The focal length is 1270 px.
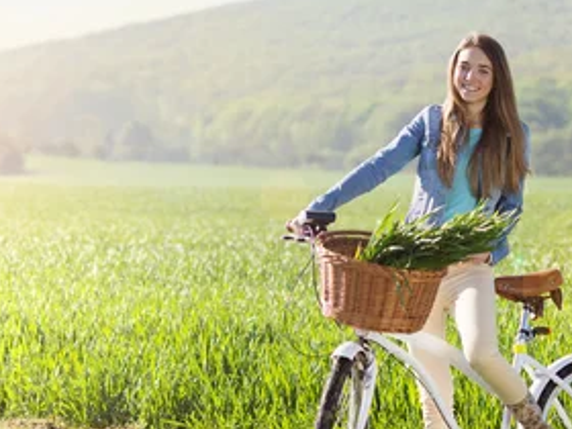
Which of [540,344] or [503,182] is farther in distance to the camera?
[540,344]

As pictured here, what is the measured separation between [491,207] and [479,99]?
0.50m

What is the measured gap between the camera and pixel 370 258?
5.22 metres

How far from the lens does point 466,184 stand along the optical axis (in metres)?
5.83

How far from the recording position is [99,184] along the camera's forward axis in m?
69.7

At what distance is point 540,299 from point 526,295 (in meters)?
0.17

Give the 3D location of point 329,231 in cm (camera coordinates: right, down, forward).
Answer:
(19, 7, 546)

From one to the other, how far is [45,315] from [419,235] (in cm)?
605

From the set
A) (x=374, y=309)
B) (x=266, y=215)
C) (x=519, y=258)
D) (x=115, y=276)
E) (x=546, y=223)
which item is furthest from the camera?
(x=266, y=215)

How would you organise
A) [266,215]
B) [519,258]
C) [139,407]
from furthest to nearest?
[266,215]
[519,258]
[139,407]

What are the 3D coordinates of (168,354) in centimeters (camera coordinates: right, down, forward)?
(-81, 96, 886)

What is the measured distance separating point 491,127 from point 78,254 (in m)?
14.3

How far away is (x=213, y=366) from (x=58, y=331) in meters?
1.86

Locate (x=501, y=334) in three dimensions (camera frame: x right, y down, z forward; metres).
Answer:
(1.61, 0.89, 9.42)

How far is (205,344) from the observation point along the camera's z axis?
29.1 feet

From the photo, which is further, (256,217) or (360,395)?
(256,217)

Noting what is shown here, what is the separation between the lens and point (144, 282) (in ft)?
48.4

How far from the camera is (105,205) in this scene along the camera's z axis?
42.1 m

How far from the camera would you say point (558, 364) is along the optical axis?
6060 millimetres

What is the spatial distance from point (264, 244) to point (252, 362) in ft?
46.5

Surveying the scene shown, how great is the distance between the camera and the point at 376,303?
16.6ft

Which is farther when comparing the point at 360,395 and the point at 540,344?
the point at 540,344

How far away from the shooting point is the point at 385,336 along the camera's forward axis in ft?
19.7
